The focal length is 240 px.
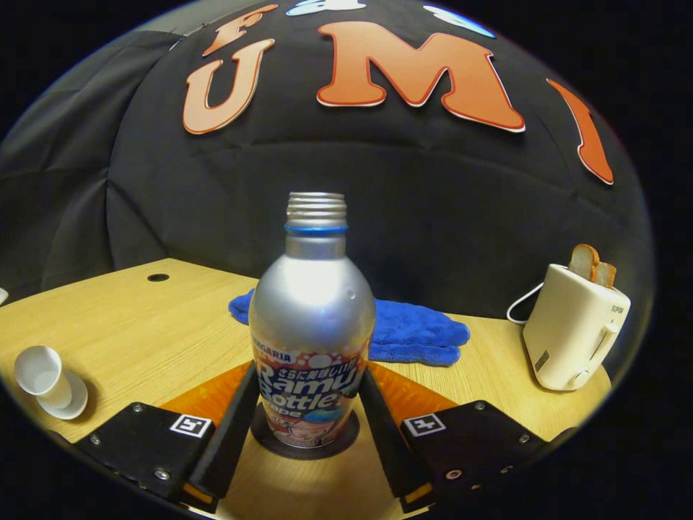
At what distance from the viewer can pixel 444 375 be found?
23.0 cm

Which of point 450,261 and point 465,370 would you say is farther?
point 450,261

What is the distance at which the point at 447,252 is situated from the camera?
341mm

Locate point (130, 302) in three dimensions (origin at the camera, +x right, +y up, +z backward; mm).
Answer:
(-358, -82, -256)

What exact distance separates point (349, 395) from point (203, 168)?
51.3 centimetres

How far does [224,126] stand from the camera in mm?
345

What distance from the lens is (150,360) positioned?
0.159 meters

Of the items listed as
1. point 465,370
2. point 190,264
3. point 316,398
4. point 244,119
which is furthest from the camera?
point 190,264

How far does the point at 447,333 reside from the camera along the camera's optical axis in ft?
0.905

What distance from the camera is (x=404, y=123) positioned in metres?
0.284

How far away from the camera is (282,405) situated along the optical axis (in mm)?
94

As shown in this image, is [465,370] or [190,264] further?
[190,264]

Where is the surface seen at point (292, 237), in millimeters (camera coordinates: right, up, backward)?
(-21, 10, -90)

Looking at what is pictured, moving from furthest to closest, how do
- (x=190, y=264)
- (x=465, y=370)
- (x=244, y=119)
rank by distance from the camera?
(x=190, y=264)
(x=244, y=119)
(x=465, y=370)

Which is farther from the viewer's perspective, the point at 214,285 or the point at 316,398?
the point at 214,285

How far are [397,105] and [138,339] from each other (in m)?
0.517

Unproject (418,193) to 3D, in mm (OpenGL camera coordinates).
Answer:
(109, 111, -321)

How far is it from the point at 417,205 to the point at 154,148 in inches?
25.61

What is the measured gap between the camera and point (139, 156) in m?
0.392

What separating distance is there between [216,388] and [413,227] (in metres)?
0.331

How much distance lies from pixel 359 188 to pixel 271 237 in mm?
187

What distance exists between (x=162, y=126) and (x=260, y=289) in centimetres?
66.0

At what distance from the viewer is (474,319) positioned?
365mm
